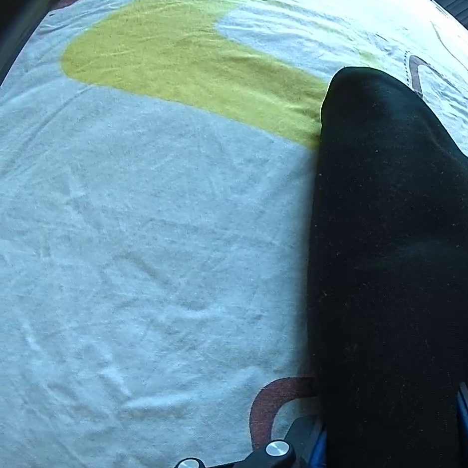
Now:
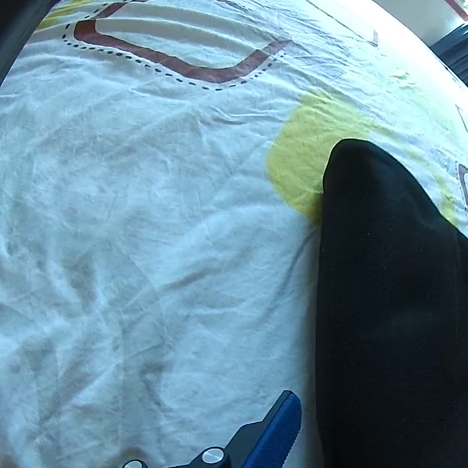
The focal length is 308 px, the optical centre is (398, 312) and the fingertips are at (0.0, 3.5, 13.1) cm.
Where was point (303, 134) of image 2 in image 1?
[164, 27]
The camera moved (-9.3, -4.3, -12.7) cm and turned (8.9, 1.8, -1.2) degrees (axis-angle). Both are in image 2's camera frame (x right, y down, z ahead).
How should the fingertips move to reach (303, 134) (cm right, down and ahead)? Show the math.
Match in image 1: (164, 27)
Lens distortion: too large to triangulate
Depth by eye ≈ 21.6 cm
Right of the camera ≈ -7.9 cm
Down from the camera ≈ -14.8 cm
Offset = (right, down, depth) - fingertips = (-7.9, -14.8, 21.6) - (0.0, 3.5, 13.1) = (-7.9, -18.3, 8.5) cm
Between the fingers? no
